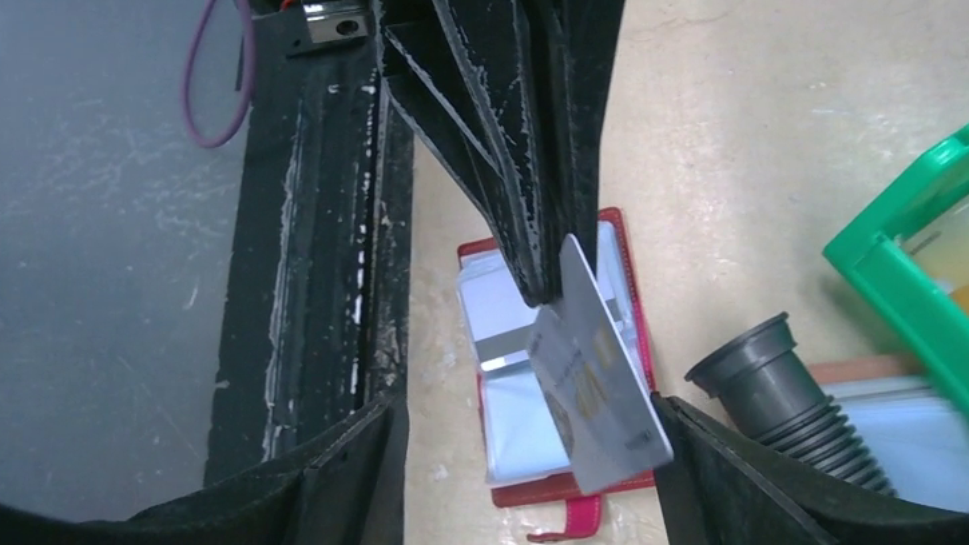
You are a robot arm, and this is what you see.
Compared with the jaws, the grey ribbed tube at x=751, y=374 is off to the right.
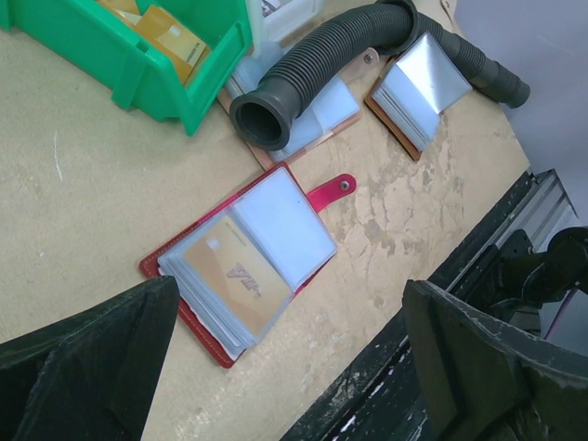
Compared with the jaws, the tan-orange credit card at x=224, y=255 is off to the left.
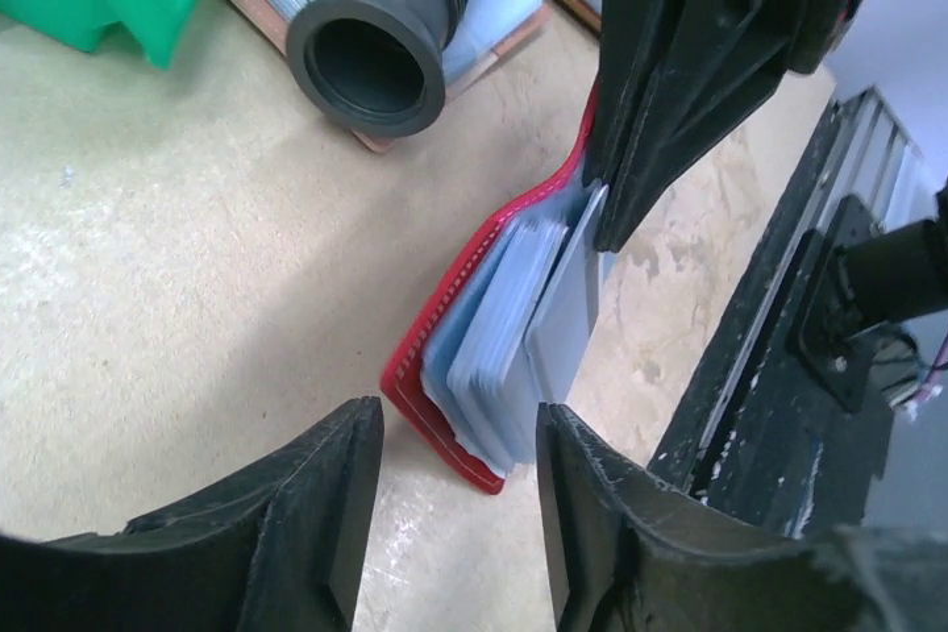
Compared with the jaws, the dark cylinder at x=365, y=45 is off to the left.
